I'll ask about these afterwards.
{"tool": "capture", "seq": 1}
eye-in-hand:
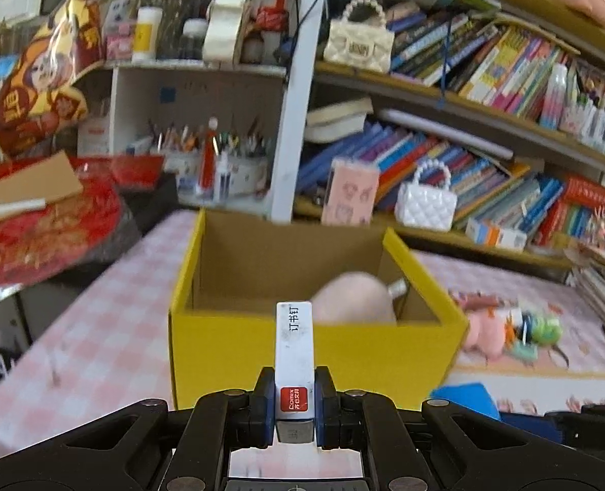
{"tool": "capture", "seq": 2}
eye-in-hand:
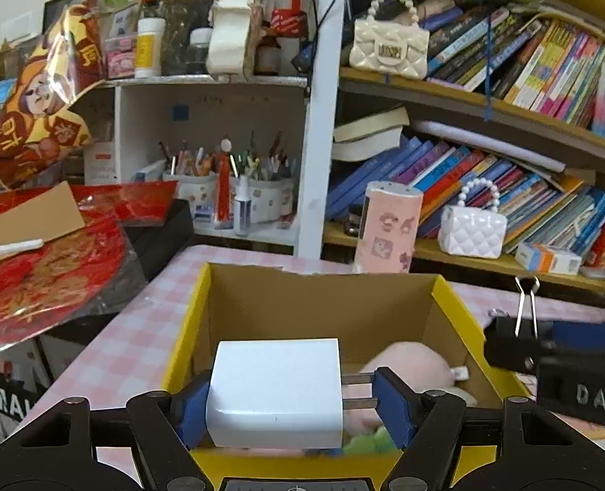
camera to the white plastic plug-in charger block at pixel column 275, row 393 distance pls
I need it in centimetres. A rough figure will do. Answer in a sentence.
The white plastic plug-in charger block at pixel column 275, row 393 sits about 12 centimeters away.
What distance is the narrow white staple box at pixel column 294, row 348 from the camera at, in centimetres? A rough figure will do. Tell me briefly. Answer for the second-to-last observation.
About 13 centimeters.
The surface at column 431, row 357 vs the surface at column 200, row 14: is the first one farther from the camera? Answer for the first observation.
no
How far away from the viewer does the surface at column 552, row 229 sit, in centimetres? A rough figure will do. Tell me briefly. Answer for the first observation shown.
About 79 centimeters from the camera.
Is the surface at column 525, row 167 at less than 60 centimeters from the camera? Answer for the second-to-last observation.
no
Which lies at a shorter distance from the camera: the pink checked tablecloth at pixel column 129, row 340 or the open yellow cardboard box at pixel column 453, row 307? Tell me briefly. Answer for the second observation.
The open yellow cardboard box.
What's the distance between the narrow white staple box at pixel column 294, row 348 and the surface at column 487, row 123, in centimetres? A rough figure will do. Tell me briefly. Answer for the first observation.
About 81 centimeters apart.
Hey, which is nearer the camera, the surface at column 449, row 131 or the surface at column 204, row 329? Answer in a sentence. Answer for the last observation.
The surface at column 204, row 329 is closer to the camera.
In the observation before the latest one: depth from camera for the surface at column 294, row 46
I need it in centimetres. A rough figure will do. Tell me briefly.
About 61 centimeters.
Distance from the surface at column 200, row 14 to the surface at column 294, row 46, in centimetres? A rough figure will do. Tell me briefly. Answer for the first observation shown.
Estimated: 31 centimeters.
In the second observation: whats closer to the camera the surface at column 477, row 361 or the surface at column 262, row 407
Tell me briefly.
Looks like the surface at column 262, row 407.
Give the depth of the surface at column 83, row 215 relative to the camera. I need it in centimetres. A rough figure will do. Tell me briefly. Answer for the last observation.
Roughly 59 centimeters.
